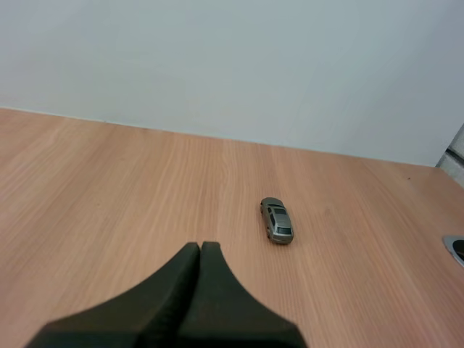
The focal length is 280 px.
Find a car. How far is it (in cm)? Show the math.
Position in the image: (274, 213)
Edges: (265, 223), (288, 217)
Apparent size = sqrt((288 - 265)**2 + (223 - 217)**2) = 24 px
Actual size ~ 2.6 cm
Distance from the camera = focal length * actual size / apparent size = 280 * 2.6 / 24 = 30.3 cm
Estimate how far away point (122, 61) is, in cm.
41.6
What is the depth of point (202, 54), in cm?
41.3
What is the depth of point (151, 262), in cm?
26.3
